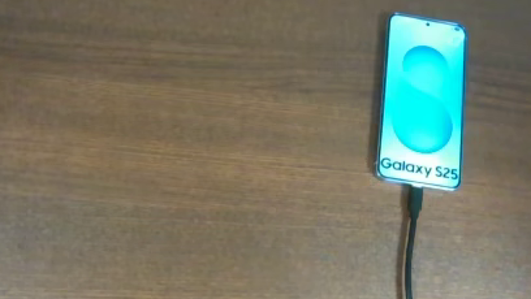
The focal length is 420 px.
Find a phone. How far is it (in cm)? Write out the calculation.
Pixel: (423, 86)
Endpoints: (382, 98), (462, 104)
Span in the image = √((462 − 382)² + (104 − 98)²) = 80 px
Actual span ≈ 6.8 cm
Depth = focal length × actual span ÷ span in the image = 420 × 6.8 ÷ 80 = 35.7 cm
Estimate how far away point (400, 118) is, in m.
0.340
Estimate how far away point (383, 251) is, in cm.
32.5
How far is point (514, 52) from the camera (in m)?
0.371
